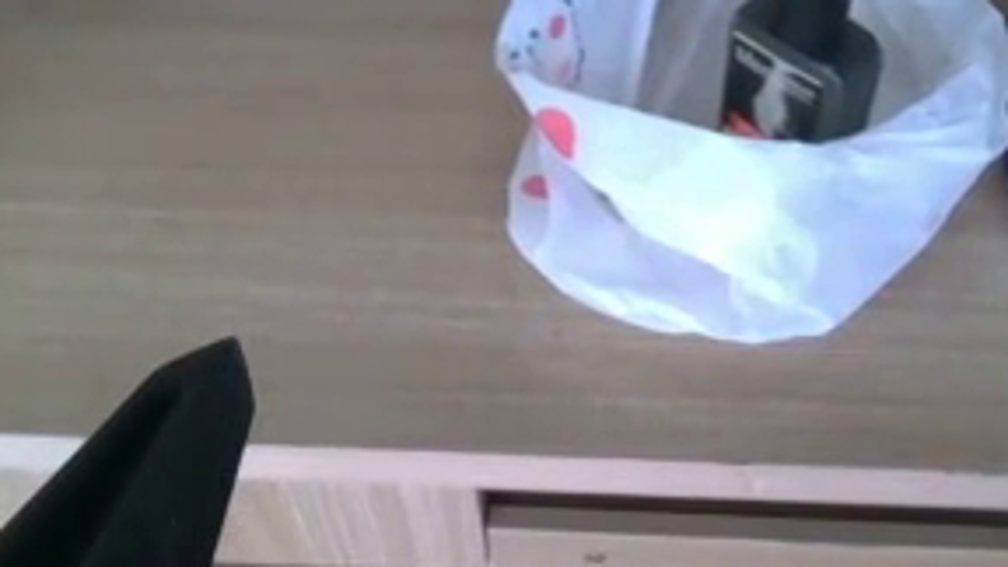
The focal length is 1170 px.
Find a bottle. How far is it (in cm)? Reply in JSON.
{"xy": [799, 54], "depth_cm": 47.7}
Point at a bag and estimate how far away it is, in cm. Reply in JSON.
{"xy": [712, 236], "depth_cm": 46.5}
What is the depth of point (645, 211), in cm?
48.1
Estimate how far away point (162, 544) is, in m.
0.107
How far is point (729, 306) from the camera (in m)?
0.472
